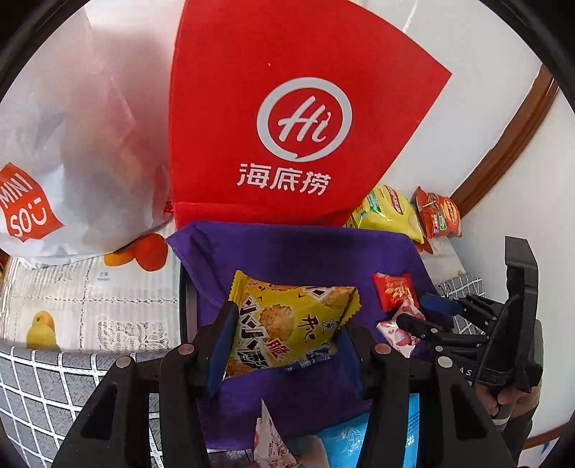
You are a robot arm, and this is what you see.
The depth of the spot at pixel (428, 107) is 14.5 cm.
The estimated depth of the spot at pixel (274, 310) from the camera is 9.6 cm.
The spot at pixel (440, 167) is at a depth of 39.0 cm.
